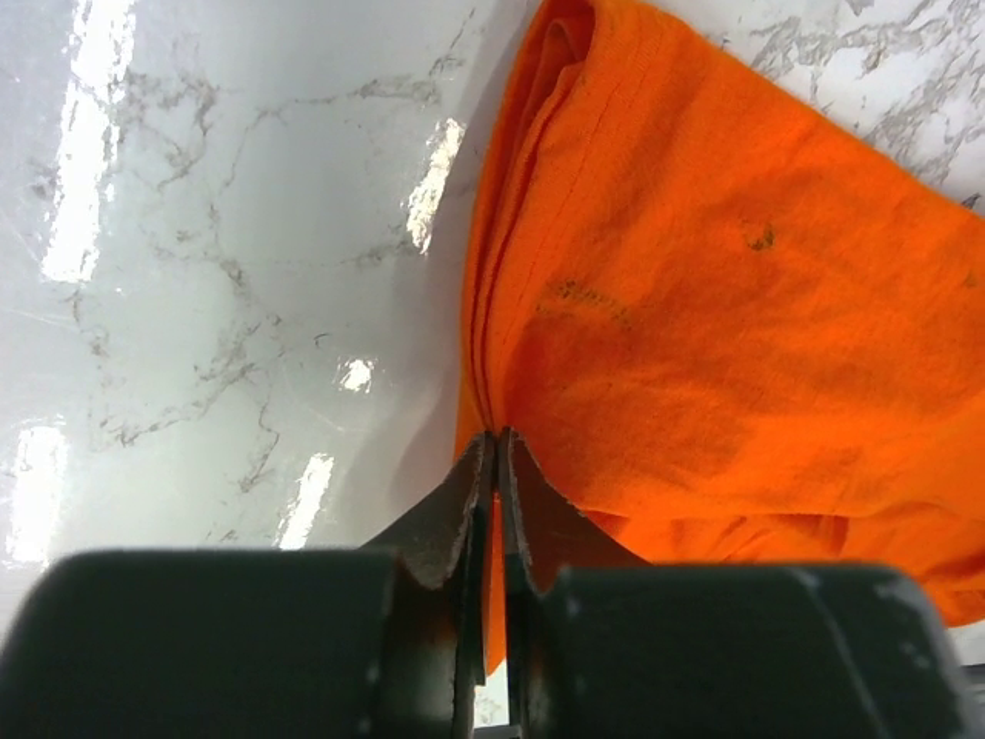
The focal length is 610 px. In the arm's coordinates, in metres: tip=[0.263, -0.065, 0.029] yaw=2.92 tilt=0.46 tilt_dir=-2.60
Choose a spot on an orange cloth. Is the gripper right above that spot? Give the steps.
Orange cloth: pixel (724, 311)
Going straight down, the gripper lands at: (477, 417)
Offset right in the picture ≈ 0.065 m
Offset up in the picture ≈ 0.025 m
Picture right, in the arm's axes = (cos(yaw), sin(yaw)) = (cos(2.92), sin(2.92)) = (-0.976, 0.220)
Picture up, in the arm's axes = (-sin(yaw), cos(yaw)) = (-0.220, -0.976)
Move = offset right * picture right + offset up * picture up = 0.065 * (-0.976, 0.220) + 0.025 * (-0.220, -0.976) = (-0.069, -0.010) m
Target = tip + move = (0.263, -0.065) + (-0.069, -0.010) = (0.194, -0.075) m
Distance to move = sqrt((-0.069)^2 + (-0.010)^2) = 0.070 m
Lined up (within 0.02 m)? 0.070 >= 0.02, so no
